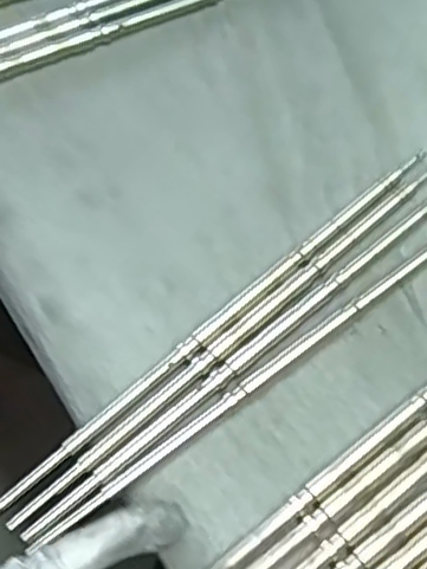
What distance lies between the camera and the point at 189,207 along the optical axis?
37.3cm

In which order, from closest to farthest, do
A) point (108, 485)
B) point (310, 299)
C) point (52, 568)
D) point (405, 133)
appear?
point (52, 568) < point (108, 485) < point (310, 299) < point (405, 133)

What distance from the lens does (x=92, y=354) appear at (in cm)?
34.1

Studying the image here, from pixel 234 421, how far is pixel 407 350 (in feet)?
0.28

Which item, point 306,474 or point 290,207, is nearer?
point 306,474

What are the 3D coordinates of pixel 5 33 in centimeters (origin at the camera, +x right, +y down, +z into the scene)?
(-11.3, -13.5, 41.6)

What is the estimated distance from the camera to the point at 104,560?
11.06 inches

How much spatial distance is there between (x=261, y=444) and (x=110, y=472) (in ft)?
0.21

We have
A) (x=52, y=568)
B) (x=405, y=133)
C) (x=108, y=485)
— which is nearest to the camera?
(x=52, y=568)

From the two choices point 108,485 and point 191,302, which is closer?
point 108,485

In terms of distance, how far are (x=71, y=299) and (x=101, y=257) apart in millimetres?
26

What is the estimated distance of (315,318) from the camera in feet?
1.13

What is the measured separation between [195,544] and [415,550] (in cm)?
8.9

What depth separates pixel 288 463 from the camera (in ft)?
1.04

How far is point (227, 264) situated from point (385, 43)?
6.50 inches

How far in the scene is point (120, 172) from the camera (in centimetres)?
37.8

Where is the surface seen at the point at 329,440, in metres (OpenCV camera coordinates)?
(0.050, 0.067, 0.321)

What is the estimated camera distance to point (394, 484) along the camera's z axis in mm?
311

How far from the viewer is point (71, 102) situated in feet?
1.31

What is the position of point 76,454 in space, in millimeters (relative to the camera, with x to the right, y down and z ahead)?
(-58, 72, 314)

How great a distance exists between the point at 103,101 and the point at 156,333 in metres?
0.13

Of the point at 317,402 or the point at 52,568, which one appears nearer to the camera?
the point at 52,568

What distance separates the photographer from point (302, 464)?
31.6 cm
